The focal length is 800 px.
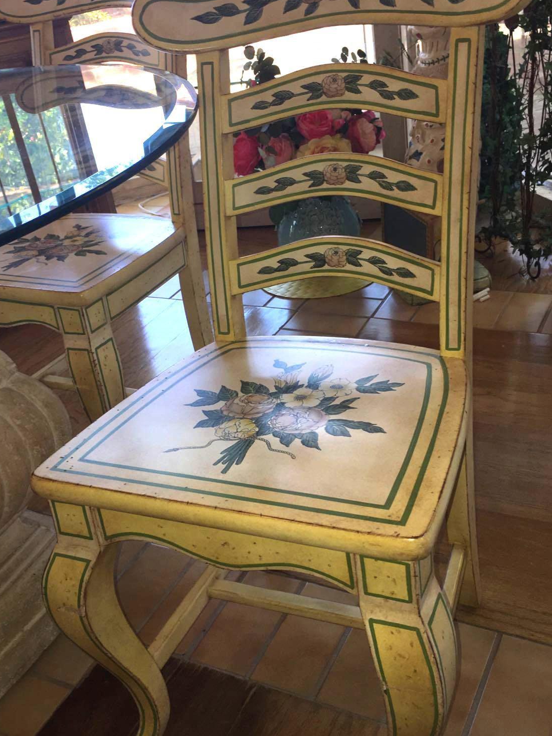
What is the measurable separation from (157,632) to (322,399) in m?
0.62

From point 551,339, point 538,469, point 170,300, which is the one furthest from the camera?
point 170,300

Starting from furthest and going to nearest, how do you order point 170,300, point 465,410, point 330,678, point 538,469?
point 170,300 > point 538,469 > point 330,678 > point 465,410

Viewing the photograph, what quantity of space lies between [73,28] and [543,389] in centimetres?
248

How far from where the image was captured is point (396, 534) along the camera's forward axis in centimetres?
84

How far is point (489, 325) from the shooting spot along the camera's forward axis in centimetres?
230

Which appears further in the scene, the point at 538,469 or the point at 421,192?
the point at 538,469

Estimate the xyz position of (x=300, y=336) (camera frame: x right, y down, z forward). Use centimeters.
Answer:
(4, -5, 133)

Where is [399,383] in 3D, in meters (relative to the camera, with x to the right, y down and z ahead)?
(0.17, 0.02, 1.13)

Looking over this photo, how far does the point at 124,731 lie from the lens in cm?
129

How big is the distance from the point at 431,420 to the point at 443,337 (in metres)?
0.18

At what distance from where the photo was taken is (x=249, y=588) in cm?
130

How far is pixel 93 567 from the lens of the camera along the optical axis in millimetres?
1040

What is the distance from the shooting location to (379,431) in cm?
102

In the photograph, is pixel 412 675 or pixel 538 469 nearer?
pixel 412 675

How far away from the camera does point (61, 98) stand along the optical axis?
5.13 feet

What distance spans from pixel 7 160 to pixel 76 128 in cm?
14

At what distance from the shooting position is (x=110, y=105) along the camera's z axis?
1.46 metres

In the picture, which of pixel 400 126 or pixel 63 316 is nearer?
pixel 63 316

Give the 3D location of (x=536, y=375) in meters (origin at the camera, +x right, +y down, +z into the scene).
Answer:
(0.66, 0.02, 2.05)

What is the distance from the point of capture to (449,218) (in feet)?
3.64

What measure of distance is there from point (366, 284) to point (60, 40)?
4.34 ft

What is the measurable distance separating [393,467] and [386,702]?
0.88 ft
